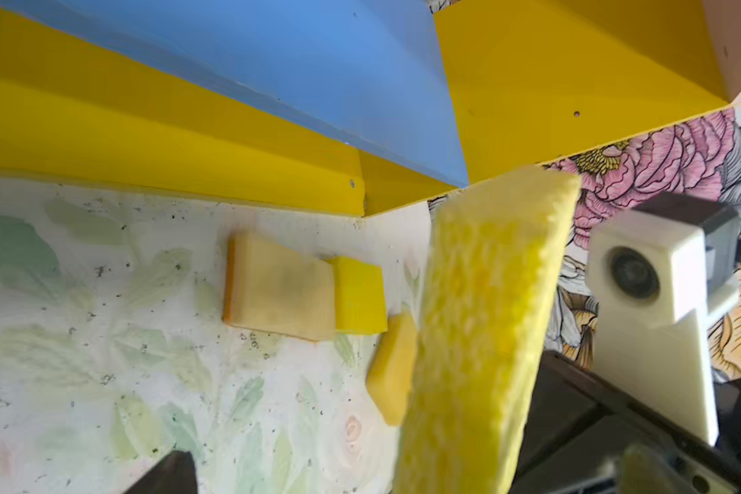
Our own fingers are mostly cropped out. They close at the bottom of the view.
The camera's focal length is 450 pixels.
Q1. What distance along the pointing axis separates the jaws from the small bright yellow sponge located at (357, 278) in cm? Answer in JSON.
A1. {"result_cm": 33.7}

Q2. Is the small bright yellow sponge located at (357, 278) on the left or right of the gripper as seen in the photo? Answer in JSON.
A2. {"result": "left"}

